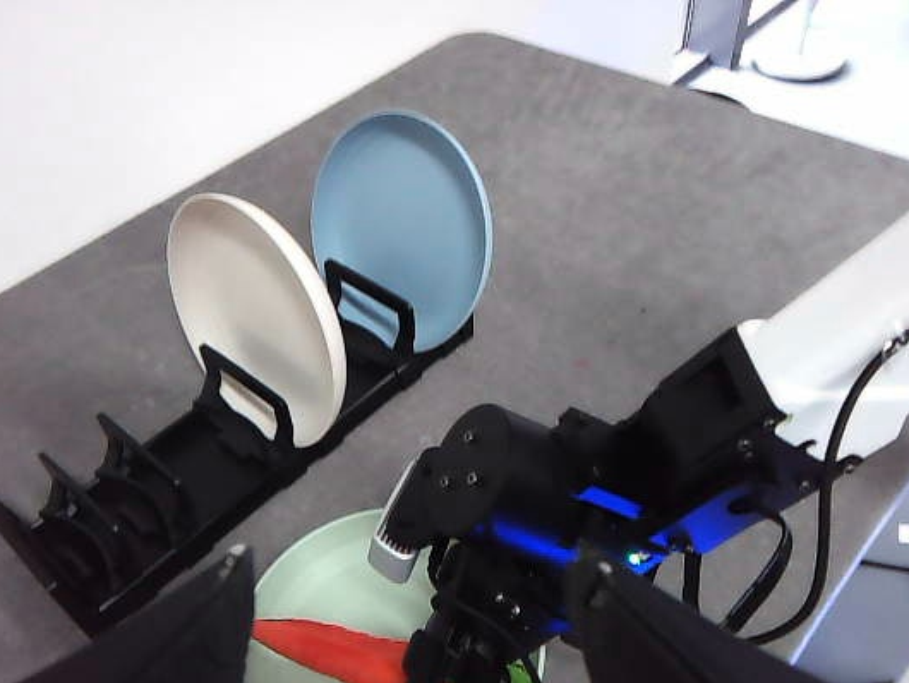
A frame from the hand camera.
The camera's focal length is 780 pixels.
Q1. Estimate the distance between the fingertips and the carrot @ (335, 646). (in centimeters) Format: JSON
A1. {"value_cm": 40.4}

